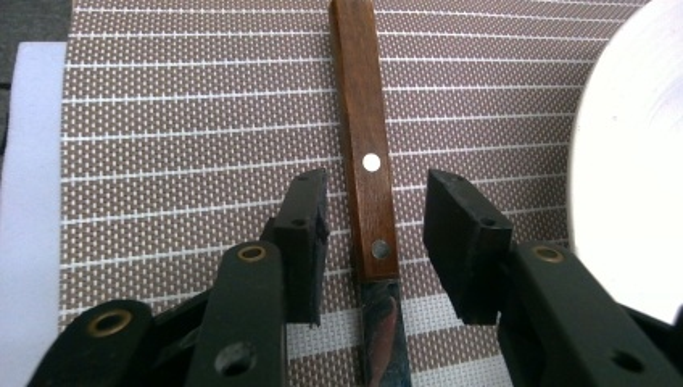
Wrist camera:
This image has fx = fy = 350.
From where the picture was taken, the white plate at 637,153 is about 124 mm away.
From where the picture was taken, the striped placemat at 186,121 is about 116 mm away.
From where the picture was taken, the knife at 366,162 is about 112 mm away.
